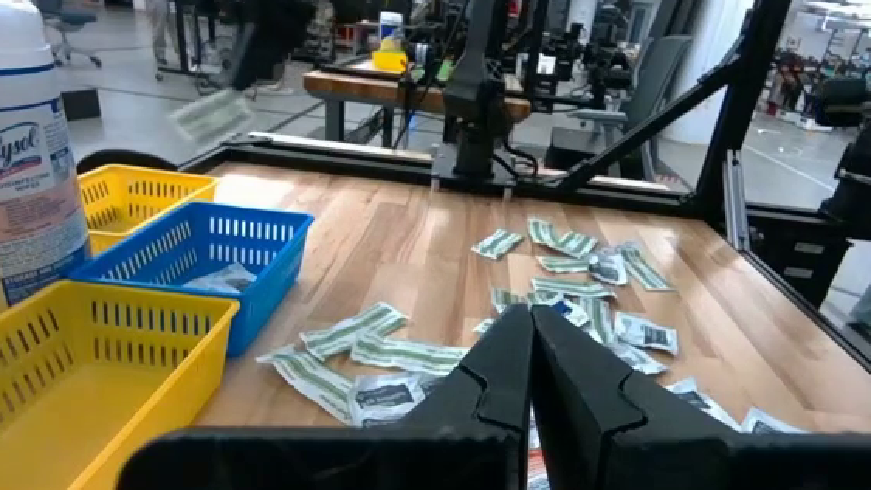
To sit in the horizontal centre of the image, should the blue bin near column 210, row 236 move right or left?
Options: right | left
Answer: right
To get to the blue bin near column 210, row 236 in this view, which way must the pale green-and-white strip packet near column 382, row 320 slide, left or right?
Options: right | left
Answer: left
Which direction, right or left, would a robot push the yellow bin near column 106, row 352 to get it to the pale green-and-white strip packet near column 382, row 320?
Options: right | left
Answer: right
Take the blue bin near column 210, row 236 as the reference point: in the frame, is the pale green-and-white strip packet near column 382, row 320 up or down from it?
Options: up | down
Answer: down
